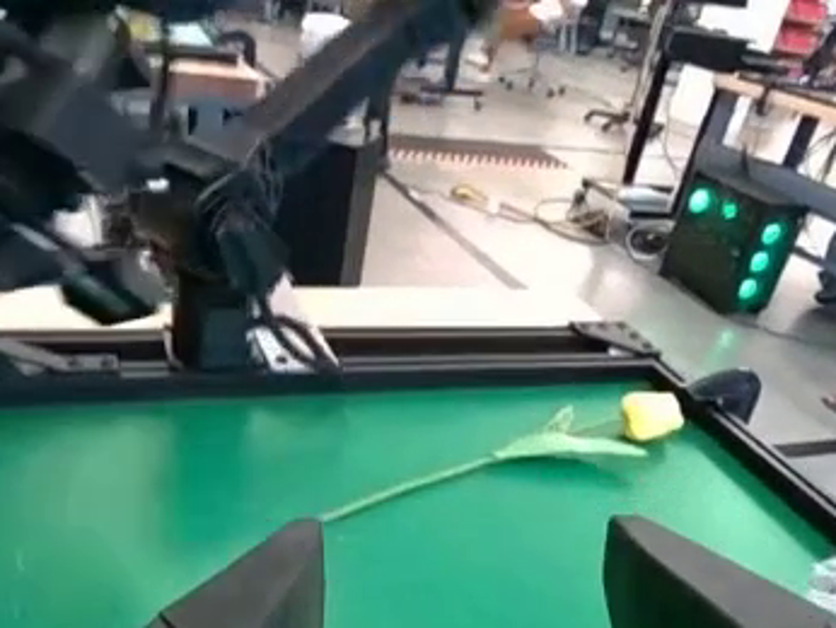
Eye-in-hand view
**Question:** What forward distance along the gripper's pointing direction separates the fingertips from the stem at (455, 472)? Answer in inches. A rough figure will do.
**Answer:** around 15 inches

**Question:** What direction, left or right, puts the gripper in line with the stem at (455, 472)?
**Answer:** right

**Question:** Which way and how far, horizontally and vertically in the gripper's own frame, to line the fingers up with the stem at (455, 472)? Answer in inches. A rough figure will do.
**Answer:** right: 2 inches, then down: 6 inches

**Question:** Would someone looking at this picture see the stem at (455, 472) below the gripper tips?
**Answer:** no

